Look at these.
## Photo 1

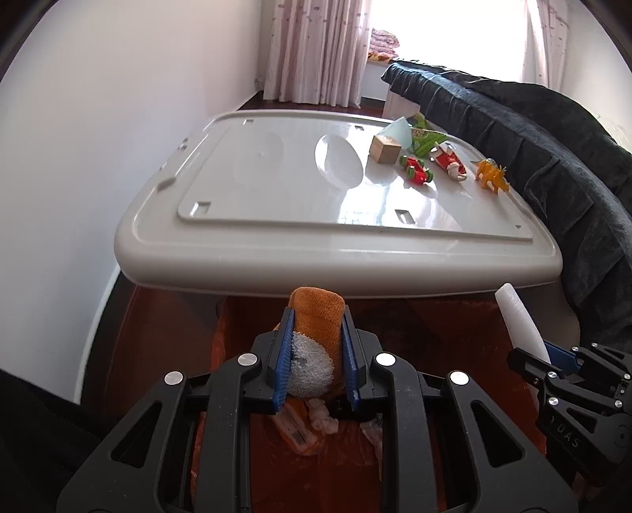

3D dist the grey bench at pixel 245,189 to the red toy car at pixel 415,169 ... 25 cm.
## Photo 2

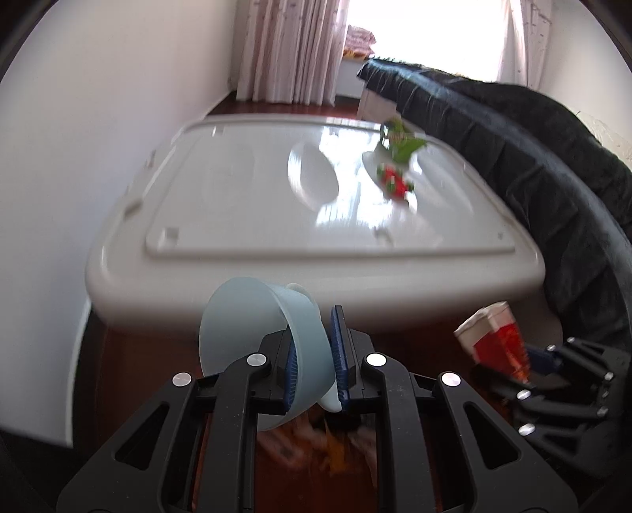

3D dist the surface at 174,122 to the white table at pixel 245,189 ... 86 cm.
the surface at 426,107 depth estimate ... 62 cm.
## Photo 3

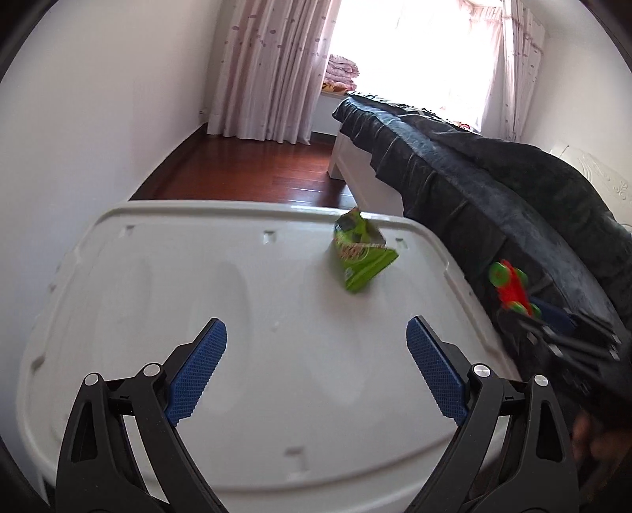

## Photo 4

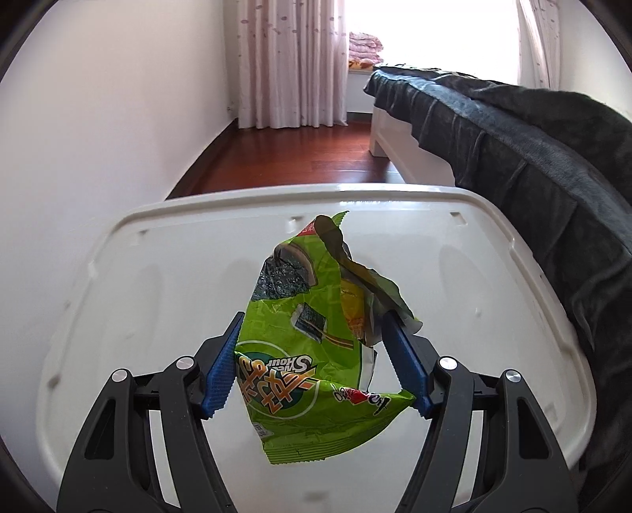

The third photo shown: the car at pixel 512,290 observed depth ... 15 cm.
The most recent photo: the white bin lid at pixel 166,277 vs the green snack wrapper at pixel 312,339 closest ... The green snack wrapper.
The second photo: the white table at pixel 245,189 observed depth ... 28 cm.
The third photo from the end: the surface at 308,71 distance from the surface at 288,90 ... 22 cm.
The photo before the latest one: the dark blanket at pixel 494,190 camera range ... 36 cm.
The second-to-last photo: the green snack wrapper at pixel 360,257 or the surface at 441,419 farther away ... The green snack wrapper at pixel 360,257.
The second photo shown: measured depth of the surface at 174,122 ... 77 cm.
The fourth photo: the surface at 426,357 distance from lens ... 8 cm.
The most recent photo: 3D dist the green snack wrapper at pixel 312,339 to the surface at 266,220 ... 22 cm.
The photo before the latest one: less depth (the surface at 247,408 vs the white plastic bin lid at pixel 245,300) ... The surface at 247,408.
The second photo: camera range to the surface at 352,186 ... 32 cm.
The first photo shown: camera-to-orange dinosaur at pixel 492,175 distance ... 32 cm.
